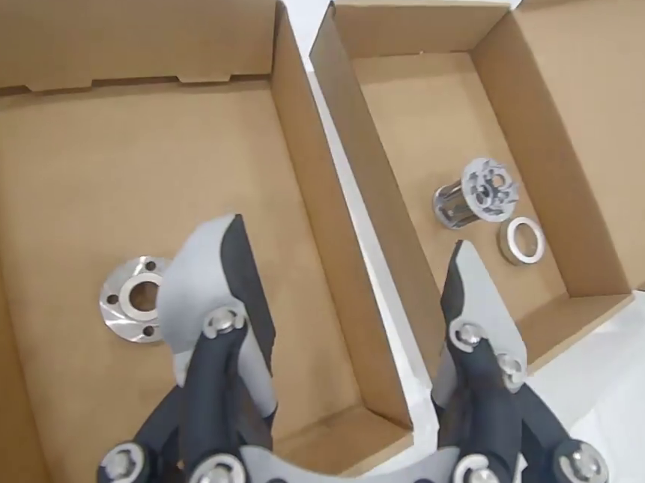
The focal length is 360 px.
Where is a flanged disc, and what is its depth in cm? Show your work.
Pixel: (132, 305)
Edges: (129, 342), (134, 259)
Size in pixels = √((134 − 129)² + (342 − 259)²) = 83 px
Physical size ≈ 5.4 cm
Depth = focal length × physical size / size in pixels = 360 × 5.4 / 83 = 23.4 cm
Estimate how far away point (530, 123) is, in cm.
38.2
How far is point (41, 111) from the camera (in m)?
0.238
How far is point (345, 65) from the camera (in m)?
0.282
